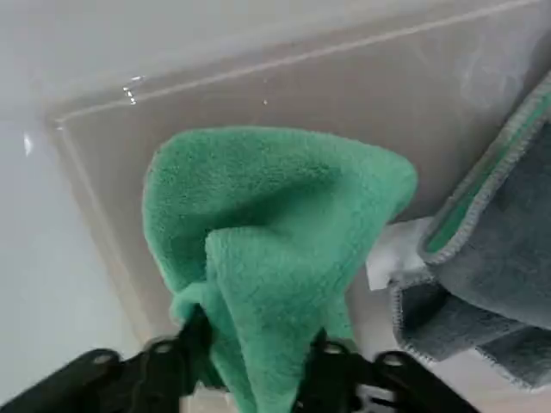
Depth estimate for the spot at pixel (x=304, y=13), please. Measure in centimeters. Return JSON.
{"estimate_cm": 13.9}

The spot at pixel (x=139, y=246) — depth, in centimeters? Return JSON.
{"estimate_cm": 17.6}

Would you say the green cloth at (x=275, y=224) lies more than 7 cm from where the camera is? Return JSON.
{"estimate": true}

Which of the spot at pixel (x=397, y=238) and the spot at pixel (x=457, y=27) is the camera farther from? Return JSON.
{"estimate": "spot at pixel (x=397, y=238)"}

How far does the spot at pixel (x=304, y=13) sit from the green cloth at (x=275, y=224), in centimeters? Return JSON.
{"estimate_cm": 8.9}

